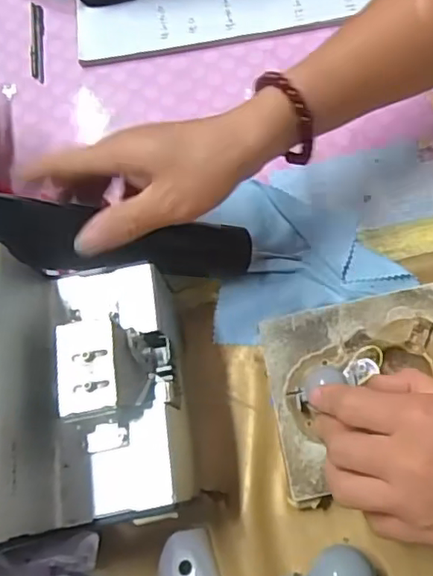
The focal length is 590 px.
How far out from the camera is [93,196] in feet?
1.224

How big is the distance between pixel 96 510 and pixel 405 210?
265mm

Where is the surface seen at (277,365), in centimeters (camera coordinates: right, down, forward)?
(3.8, 4.6, 35.9)

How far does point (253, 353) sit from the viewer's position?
1.269ft

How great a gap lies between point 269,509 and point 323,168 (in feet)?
0.741

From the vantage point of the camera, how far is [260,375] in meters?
0.381

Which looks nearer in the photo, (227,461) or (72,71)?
(227,461)

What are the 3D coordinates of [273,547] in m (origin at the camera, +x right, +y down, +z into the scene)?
(0.035, 0.145, 0.351)

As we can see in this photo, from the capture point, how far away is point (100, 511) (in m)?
0.300

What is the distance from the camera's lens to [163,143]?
30.5 centimetres

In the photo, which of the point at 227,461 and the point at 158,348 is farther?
the point at 227,461

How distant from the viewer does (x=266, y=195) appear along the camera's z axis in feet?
1.335

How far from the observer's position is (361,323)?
1.174 feet

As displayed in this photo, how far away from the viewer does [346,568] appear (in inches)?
12.77

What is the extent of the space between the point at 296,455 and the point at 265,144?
176 millimetres

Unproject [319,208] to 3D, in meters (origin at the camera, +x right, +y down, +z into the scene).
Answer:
(0.073, -0.057, 0.405)

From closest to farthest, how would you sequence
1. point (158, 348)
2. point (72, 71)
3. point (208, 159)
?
point (208, 159), point (158, 348), point (72, 71)

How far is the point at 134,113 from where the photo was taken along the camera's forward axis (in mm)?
465

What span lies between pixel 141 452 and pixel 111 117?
0.273m

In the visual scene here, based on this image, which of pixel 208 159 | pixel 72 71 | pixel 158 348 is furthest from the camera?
pixel 72 71

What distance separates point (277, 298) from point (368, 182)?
0.356 feet

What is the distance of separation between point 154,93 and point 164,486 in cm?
30.5

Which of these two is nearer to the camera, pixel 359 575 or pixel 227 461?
pixel 359 575
